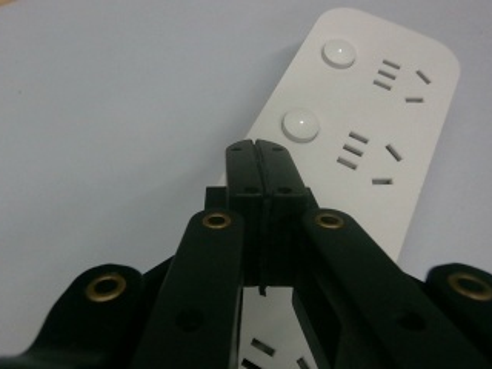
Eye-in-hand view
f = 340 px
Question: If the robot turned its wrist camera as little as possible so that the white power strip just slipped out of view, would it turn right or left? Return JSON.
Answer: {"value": "left"}

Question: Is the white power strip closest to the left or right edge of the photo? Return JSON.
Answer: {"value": "right"}

